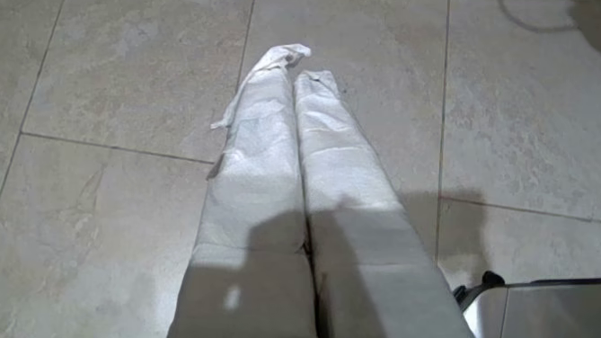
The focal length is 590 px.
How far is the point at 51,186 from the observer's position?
2.963 ft

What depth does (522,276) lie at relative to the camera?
906mm

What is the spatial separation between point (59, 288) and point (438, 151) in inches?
24.67

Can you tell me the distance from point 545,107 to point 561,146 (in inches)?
2.67

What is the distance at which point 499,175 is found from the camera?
37.35 inches

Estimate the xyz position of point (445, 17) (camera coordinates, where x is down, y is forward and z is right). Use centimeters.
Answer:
(-26.7, 102.9, 24.9)

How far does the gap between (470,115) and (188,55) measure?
0.482 m

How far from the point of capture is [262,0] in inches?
40.28

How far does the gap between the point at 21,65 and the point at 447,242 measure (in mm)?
767

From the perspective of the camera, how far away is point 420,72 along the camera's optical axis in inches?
39.17

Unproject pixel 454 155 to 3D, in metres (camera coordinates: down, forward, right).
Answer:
(-0.023, 0.955, 0.238)

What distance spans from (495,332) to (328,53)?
21.27 inches

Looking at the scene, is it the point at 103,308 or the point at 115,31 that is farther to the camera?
the point at 115,31

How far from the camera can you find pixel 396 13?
40.45 inches

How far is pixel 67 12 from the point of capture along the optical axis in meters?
0.997

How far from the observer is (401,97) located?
3.214ft

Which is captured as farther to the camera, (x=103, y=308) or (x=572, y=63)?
(x=572, y=63)

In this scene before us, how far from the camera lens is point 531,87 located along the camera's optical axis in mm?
997

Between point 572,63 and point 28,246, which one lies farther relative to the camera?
point 572,63

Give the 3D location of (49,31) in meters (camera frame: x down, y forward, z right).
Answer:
(-0.247, 0.982, -0.452)

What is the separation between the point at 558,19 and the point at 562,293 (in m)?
0.585
